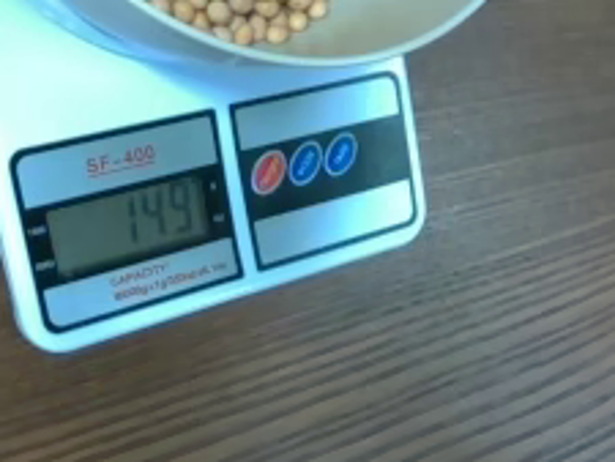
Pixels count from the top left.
Prompt: Can you measure the display seen at (121, 228) to the scale seen at (195, 181)?
Response: They're about 2.8 centimeters apart.

Prompt: What's the biggest dimension of the display?
Response: About 5.0 centimeters.

Prompt: In the real world, how wide is the display?
Response: I'd estimate 2.1 centimeters.

